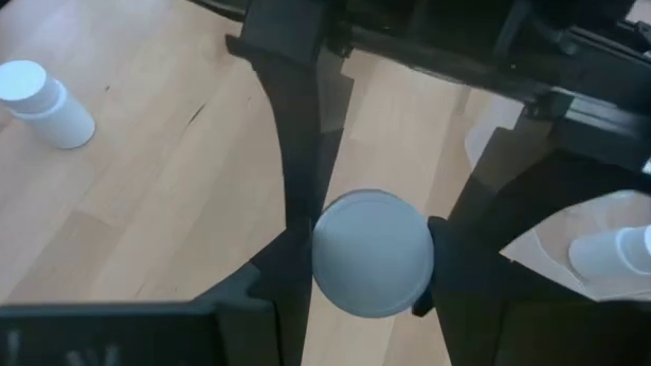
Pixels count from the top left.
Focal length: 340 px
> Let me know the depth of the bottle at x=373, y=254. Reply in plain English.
The bottle at x=373, y=254 is at a depth of 4.2 inches.
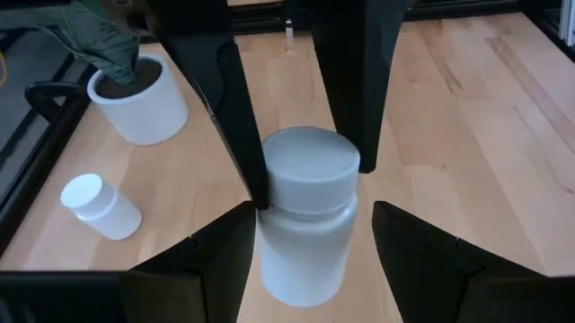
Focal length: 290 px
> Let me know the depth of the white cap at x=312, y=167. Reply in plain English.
The white cap at x=312, y=167 is at a depth of 3.7 inches.
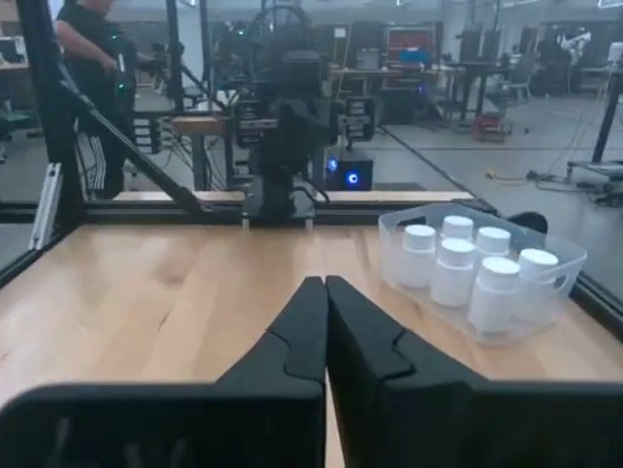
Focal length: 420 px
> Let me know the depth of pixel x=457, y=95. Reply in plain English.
Pixel x=457, y=95 is at a depth of 185.2 inches.
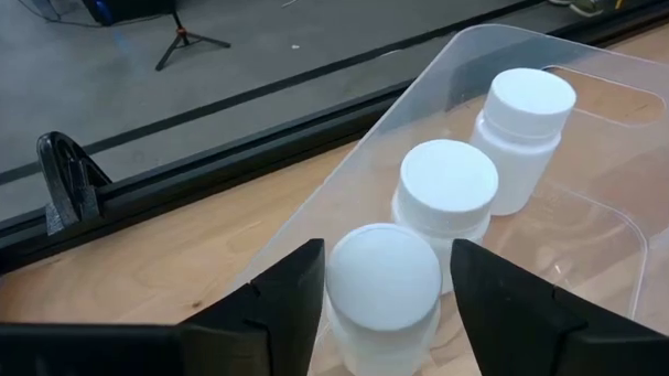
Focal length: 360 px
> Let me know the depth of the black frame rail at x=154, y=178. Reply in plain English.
The black frame rail at x=154, y=178 is at a depth of 8.5 inches.
